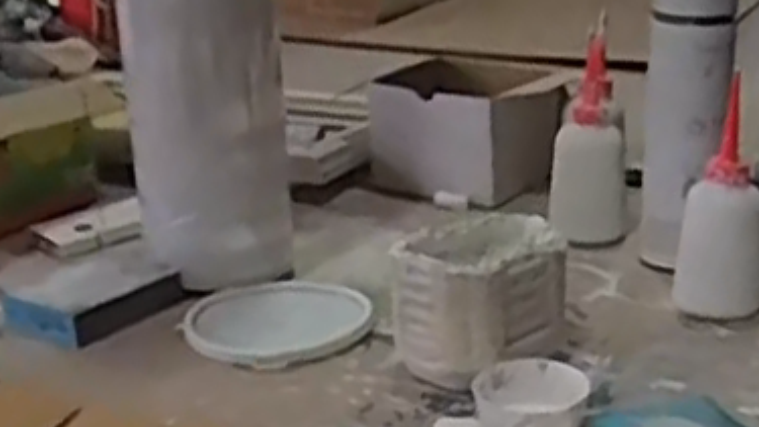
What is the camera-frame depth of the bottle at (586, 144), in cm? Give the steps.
Opposite edges: (602, 13), (600, 247)
Physical size parallel to the image plane ~ 19.8 cm
Apparent size = sqrt((602 - 600)**2 + (247 - 13)**2) = 234 px
Focal length ~ 1240 px
Depth = focal length * physical size / apparent size = 1240 * 19.8 / 234 = 104.9 cm
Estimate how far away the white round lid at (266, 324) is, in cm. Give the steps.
Opposite edges: (185, 339), (374, 309)
Physical size parallel to the image plane ~ 13.2 cm
Apparent size = sqrt((374 - 185)**2 + (339 - 309)**2) = 191 px
Depth = focal length * physical size / apparent size = 1240 * 13.2 / 191 = 85.7 cm
